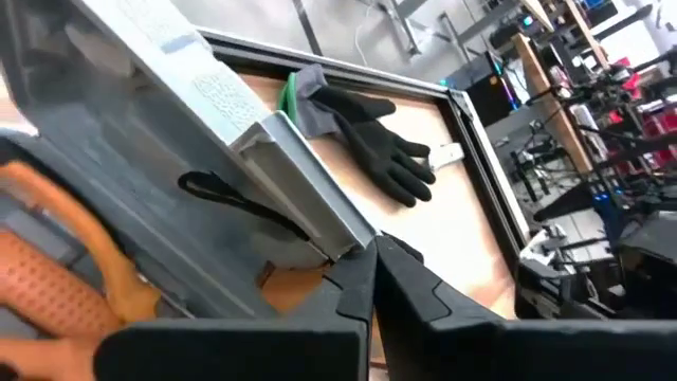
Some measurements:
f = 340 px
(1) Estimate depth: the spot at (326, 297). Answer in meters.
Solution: 0.067m.
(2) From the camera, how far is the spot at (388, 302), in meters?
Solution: 0.083m.
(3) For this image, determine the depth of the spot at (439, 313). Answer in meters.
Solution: 0.061m.
